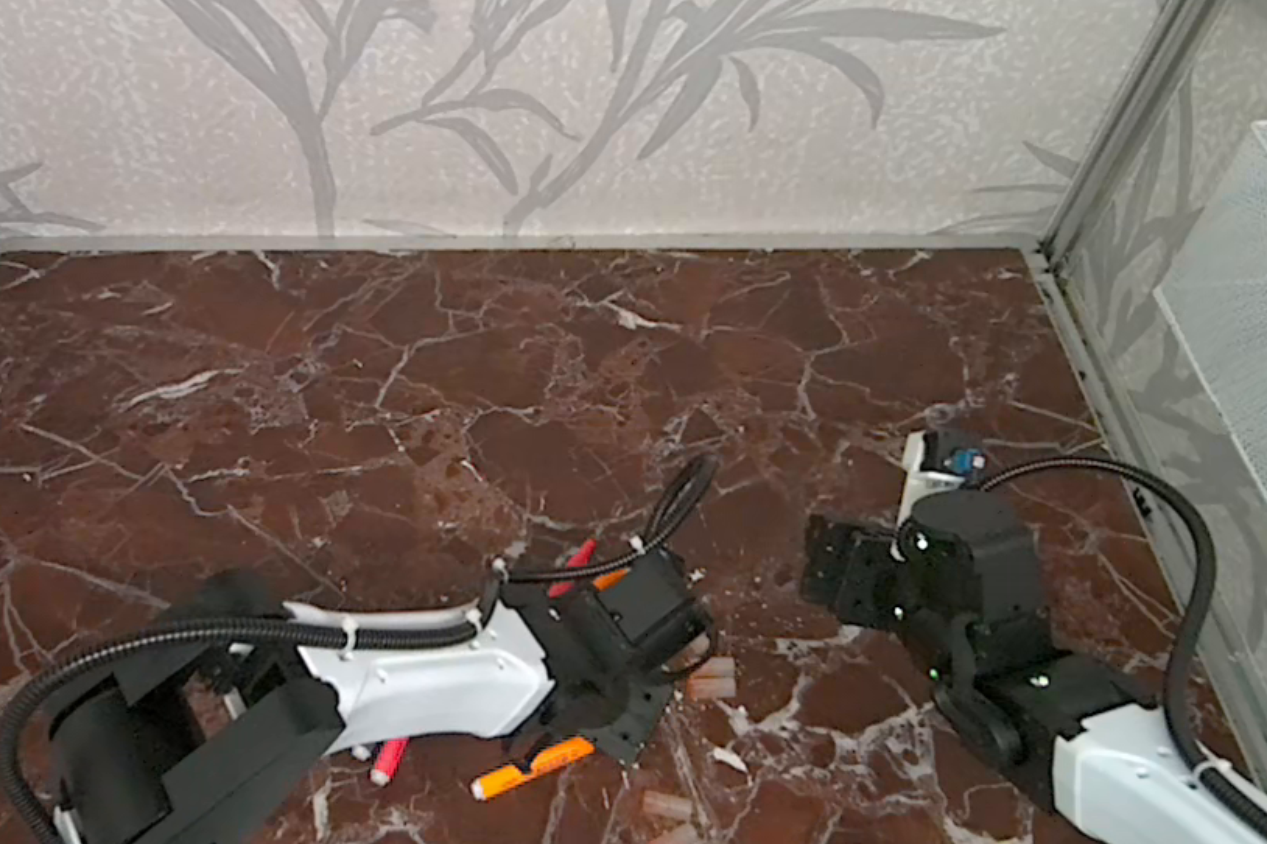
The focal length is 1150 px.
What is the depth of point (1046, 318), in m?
1.189
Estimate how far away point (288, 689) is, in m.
0.488
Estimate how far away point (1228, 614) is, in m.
1.015
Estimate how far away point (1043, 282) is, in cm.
124.0
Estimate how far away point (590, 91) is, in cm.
113.9
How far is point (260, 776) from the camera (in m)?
0.476
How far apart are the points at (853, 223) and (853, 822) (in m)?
0.662
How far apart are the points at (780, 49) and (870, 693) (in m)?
0.594
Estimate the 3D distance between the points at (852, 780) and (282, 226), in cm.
78.6
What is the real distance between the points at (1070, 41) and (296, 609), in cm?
96.3
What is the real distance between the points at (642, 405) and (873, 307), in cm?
28.4
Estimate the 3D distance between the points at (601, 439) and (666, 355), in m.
0.126
